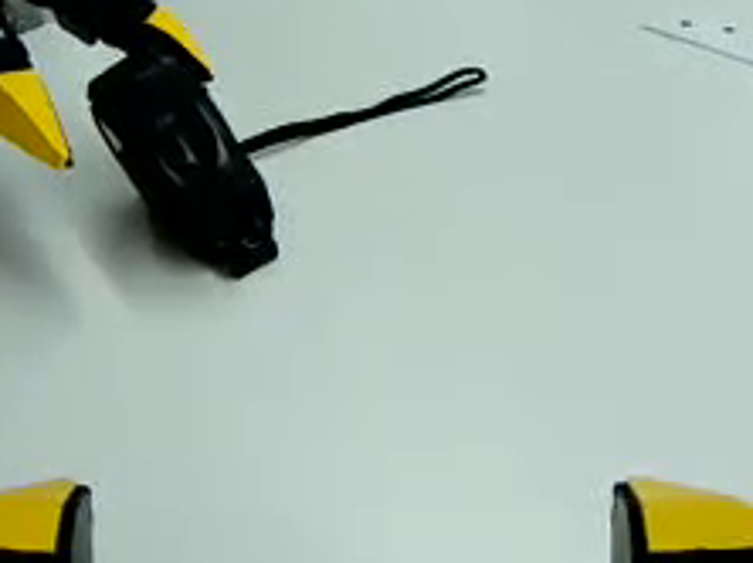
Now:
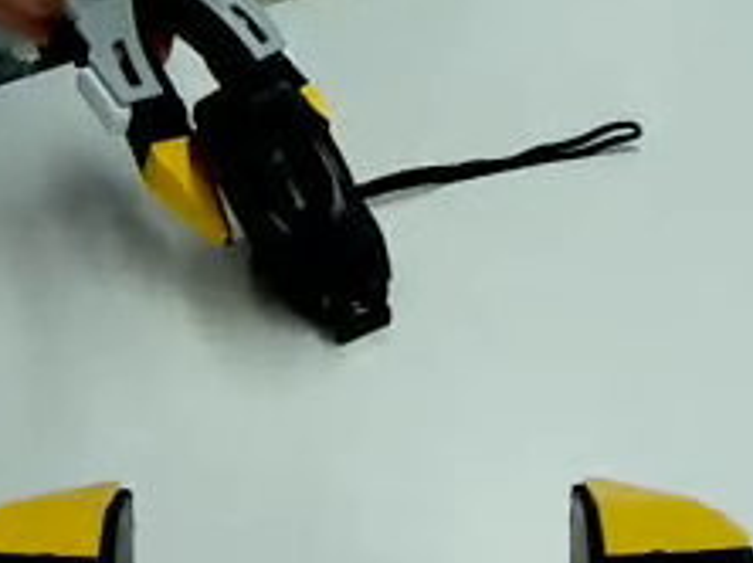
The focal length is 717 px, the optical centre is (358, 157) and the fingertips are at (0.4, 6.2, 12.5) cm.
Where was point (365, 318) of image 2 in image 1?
[255, 254]
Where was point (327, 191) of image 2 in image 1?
[212, 146]
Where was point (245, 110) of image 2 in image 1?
[133, 82]
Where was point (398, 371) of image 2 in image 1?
[290, 300]
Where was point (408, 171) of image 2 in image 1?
[278, 127]
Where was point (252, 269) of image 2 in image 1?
[149, 223]
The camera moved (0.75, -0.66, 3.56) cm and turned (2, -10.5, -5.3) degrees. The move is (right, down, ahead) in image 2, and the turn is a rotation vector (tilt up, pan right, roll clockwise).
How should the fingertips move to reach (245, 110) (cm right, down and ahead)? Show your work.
Same point in image 1: (133, 82)
Lens distortion: too large to triangulate
Estimated depth ≈ 26.6 cm
Right of the camera = (x - centre x) × depth / focal length = (245 - 358) × 26.6 / 717 = -4.2 cm
Down from the camera = (y - centre y) × depth / focal length = (110 - 157) × 26.6 / 717 = -1.7 cm
Offset = (right, down, depth) - fingertips = (-4.2, -1.7, 26.6) - (0.4, 6.2, 12.5) = (-4.6, -7.9, 14.1) cm
Between the fingers? no
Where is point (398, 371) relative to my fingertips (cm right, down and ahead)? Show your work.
Same point in image 1: (290, 300)
Lens distortion: too large to triangulate
Estimated depth ≈ 25.2 cm
Right of the camera ≈ 1.5 cm
Down from the camera ≈ 7.8 cm
Offset = (right, down, depth) - fingertips = (1.5, 7.8, 25.2) - (0.4, 6.2, 12.5) = (1.1, 1.6, 12.7) cm
Between the fingers? no
